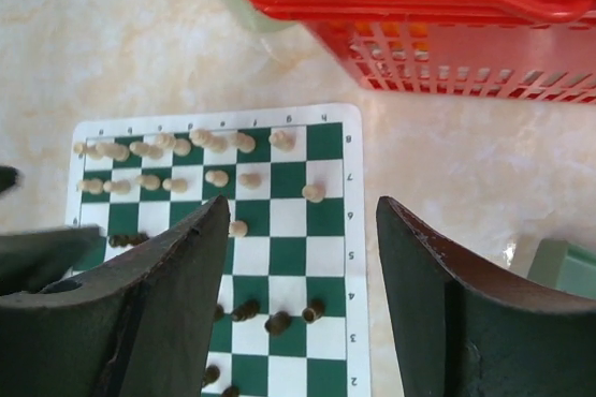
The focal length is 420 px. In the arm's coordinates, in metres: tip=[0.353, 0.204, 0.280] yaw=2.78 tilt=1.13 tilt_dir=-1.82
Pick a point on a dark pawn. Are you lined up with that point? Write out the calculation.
Dark pawn: pixel (278, 322)
Where the gripper would land if it went straight down: (370, 234)
Offset right in the picture ≈ -0.080 m
Offset up in the picture ≈ -0.076 m
Picture right, in the arm's axes = (cos(yaw), sin(yaw)) = (cos(2.78), sin(2.78)) = (-0.935, 0.354)
Picture up, in the arm's axes = (-sin(yaw), cos(yaw)) = (-0.354, -0.935)
Move = offset right × picture right + offset up × picture up = -0.080 × (-0.935, 0.354) + (-0.076) × (-0.354, -0.935) = (0.102, 0.043) m
New position = tip + move = (0.353, 0.204) + (0.102, 0.043) = (0.455, 0.247) m
Distance to move = √(0.102² + 0.043²) = 0.111 m
Lined up (within 0.02 m)? 0.111 ≥ 0.02, so no
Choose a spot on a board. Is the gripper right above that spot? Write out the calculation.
Board: pixel (300, 252)
Where the gripper would land if it went straight down: (370, 234)
Offset right in the picture ≈ -0.068 m
Offset up in the picture ≈ -0.016 m
Picture right, in the arm's axes = (cos(yaw), sin(yaw)) = (cos(2.78), sin(2.78)) = (-0.935, 0.354)
Picture up, in the arm's axes = (-sin(yaw), cos(yaw)) = (-0.354, -0.935)
Move = offset right × picture right + offset up × picture up = -0.068 × (-0.935, 0.354) + (-0.016) × (-0.354, -0.935) = (0.069, -0.009) m
New position = tip + move = (0.353, 0.204) + (0.069, -0.009) = (0.422, 0.195) m
Distance to move = √(0.069² + (-0.009)²) = 0.070 m
Lined up (within 0.02 m)? 0.070 ≥ 0.02, so no
